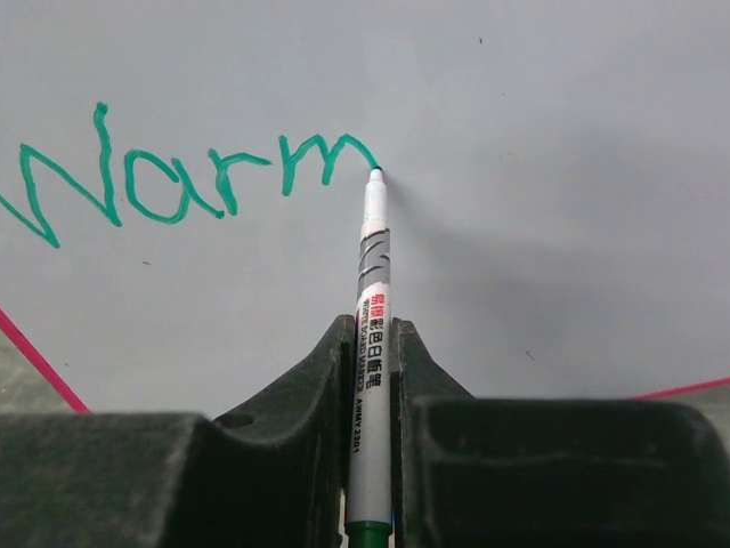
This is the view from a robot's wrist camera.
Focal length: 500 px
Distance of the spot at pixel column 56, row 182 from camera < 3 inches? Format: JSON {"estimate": false}
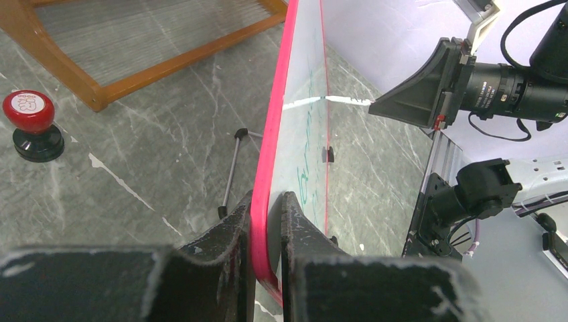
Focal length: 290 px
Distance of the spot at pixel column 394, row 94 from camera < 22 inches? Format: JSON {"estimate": true}
